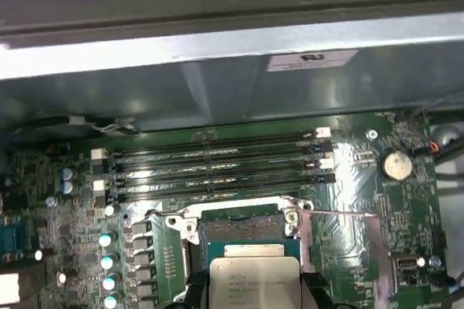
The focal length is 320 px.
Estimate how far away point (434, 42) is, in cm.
8.0
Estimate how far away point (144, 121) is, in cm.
21.0
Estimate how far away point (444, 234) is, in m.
0.222
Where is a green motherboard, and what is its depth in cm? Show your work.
Pixel: (360, 166)
Edge pixels: (17, 244), (439, 216)
Apparent size = √((439 − 17)² + (244 − 216)²) = 423 px
True size ≈ 29.9 cm
Distance = focal length × true size / apparent size = 320 × 29.9 / 423 = 22.6 cm
